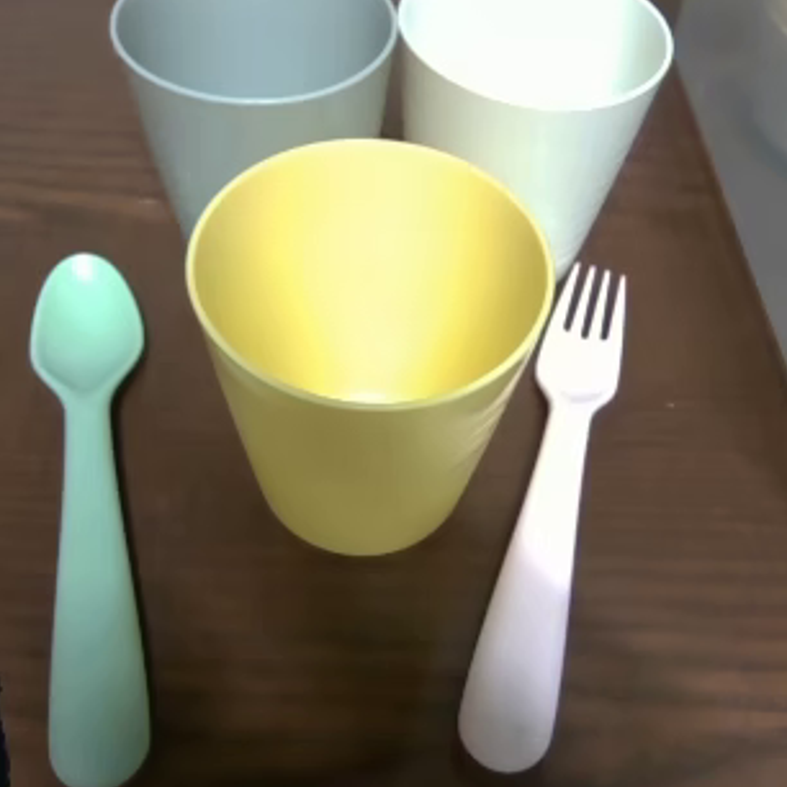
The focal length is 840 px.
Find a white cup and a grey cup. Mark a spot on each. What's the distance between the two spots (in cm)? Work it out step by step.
White cup: at (533, 70), depth ≈ 26.3 cm
Grey cup: at (253, 70), depth ≈ 25.9 cm
Offset across the image ≈ 8.8 cm
Depth offset = 26.3 - 25.9 = 0.4 cm
Total distance = sqrt(offset across the image^2 + depth offset^2) = sqrt(8.8^2 + 0.4^2) = 8.8 cm
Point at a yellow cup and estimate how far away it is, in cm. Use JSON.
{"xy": [369, 343], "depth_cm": 23.1}
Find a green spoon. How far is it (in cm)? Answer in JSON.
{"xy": [91, 520], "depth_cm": 21.7}
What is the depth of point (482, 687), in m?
0.201
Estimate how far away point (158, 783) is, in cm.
18.9
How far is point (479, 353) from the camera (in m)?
0.209
